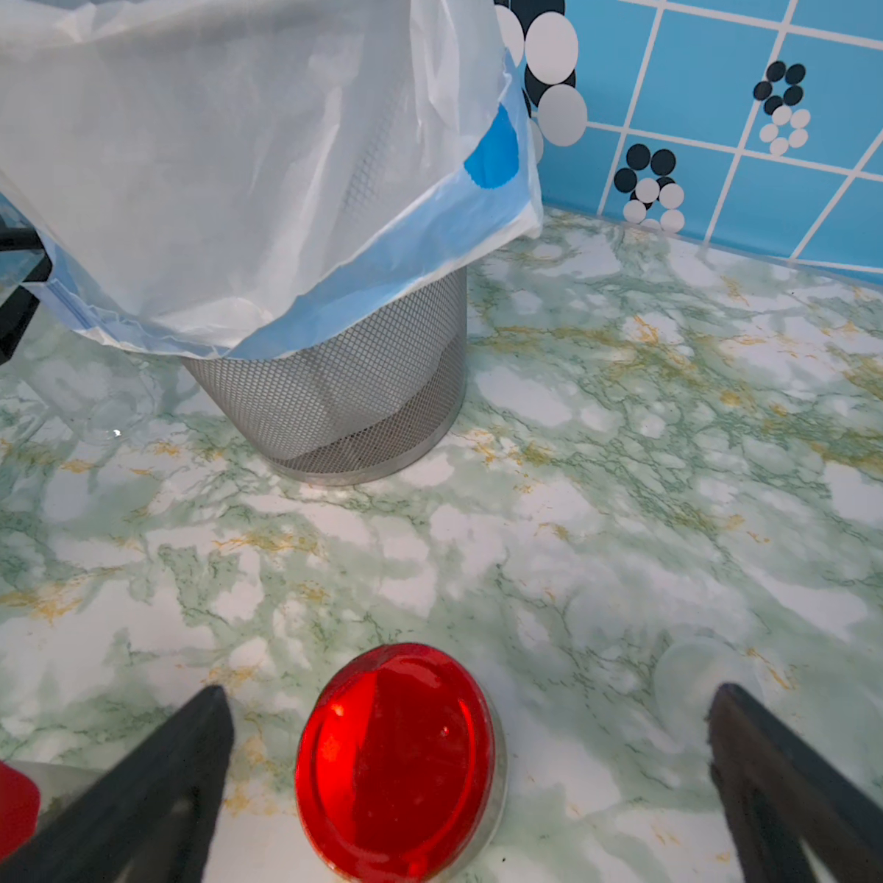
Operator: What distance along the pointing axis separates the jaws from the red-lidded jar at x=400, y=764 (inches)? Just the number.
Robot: 1.2
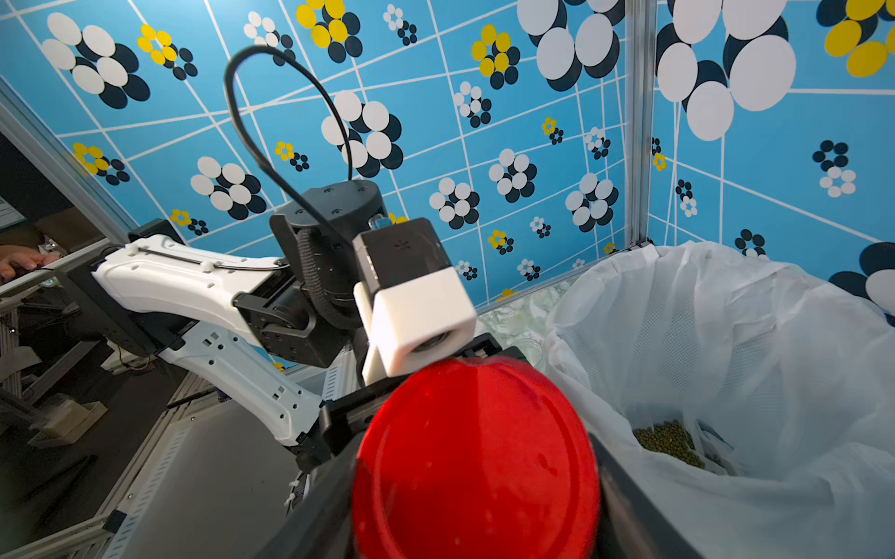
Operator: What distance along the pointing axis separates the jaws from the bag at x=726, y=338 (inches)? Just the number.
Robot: 8.6
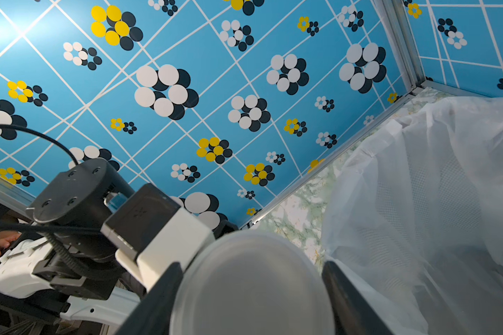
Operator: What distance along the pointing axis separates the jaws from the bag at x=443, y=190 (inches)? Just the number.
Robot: 7.0
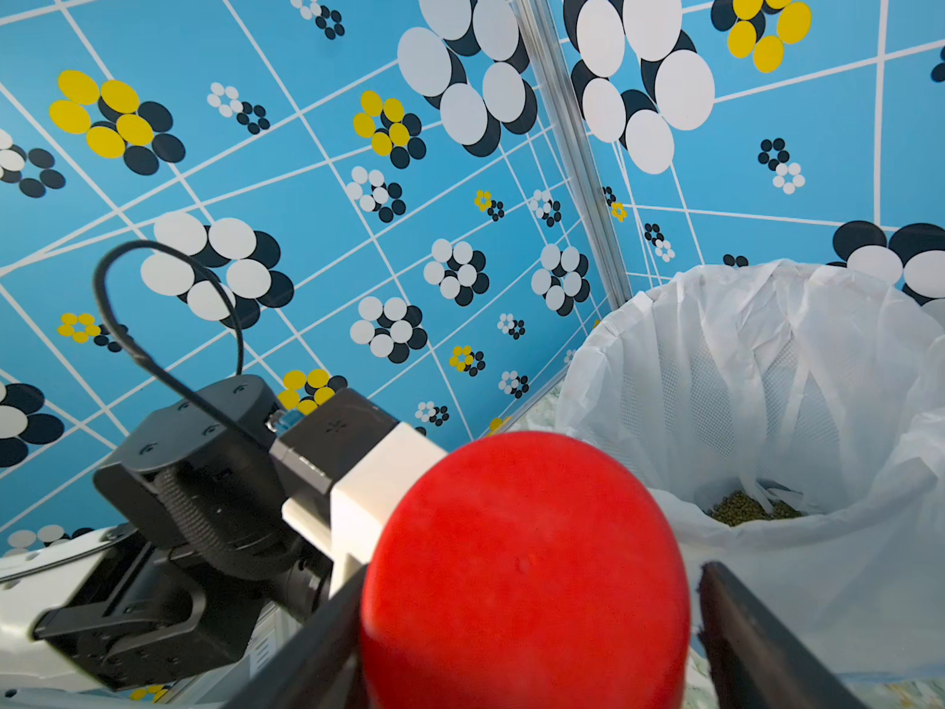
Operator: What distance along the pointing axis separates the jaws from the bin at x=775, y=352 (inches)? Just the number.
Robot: 10.1
